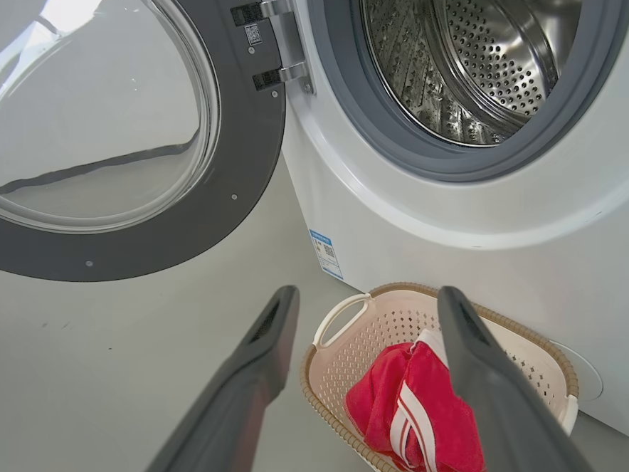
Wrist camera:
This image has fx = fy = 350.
Q: How far is the spot at pixel <130, 297> from me, looking through this camera, in cm? Roughly is fine. Write numbers in words.
A: Ninety-four centimetres
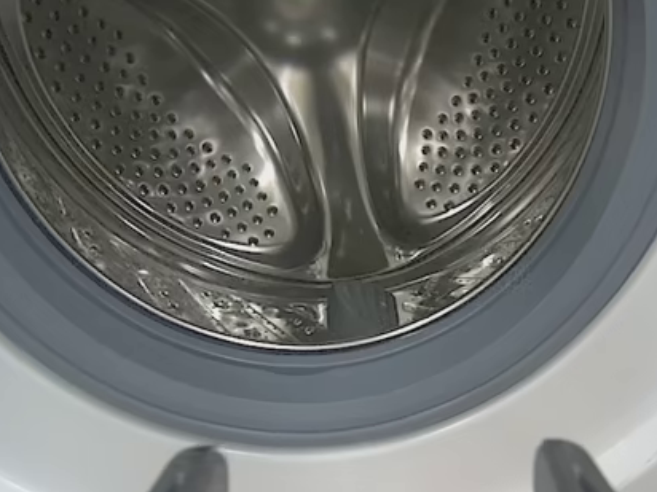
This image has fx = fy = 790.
Q: How far is the spot at pixel <598, 160> from me, looking through this camera, in cm? Roughly is fine. Write numbers in words.
A: Thirty-five centimetres
